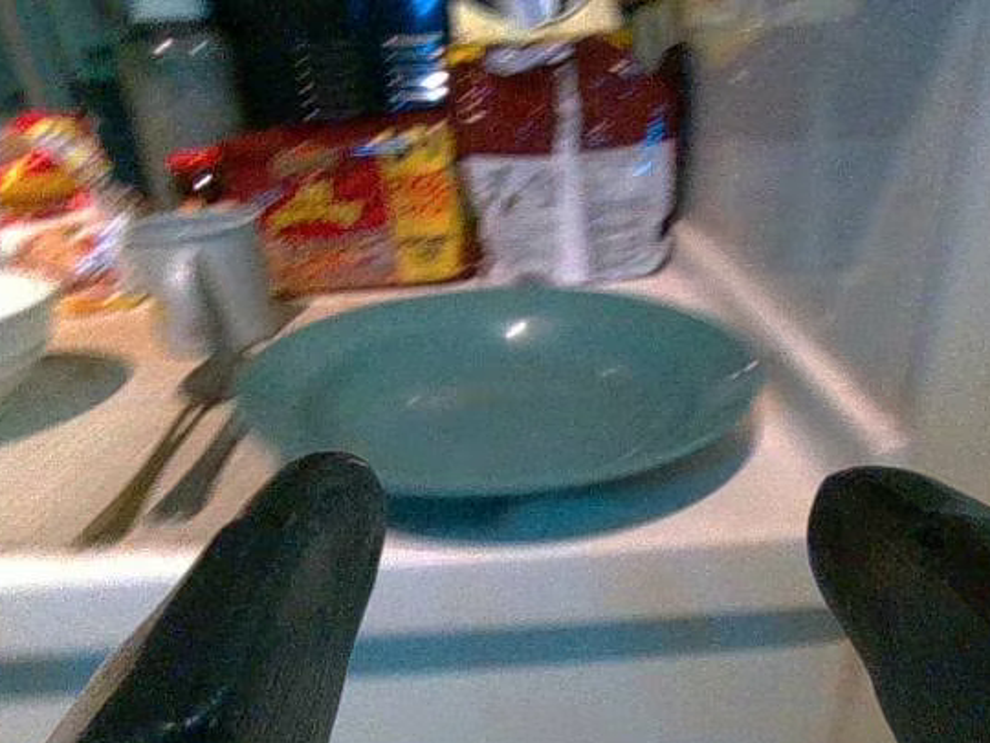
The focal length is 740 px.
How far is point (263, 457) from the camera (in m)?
0.341
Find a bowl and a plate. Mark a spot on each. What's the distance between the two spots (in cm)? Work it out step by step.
Bowl: pixel (13, 349), depth ≈ 36.6 cm
Plate: pixel (505, 389), depth ≈ 38.0 cm
Gap in the image plane ≈ 24.4 cm
Depth gap = 38.0 - 36.6 = 1.4 cm
Distance = sqrt(gap in the image plane^2 + depth gap^2) = sqrt(24.4^2 + 1.4^2) = 24.4 cm
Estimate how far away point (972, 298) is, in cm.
22.9
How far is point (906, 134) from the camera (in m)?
0.235
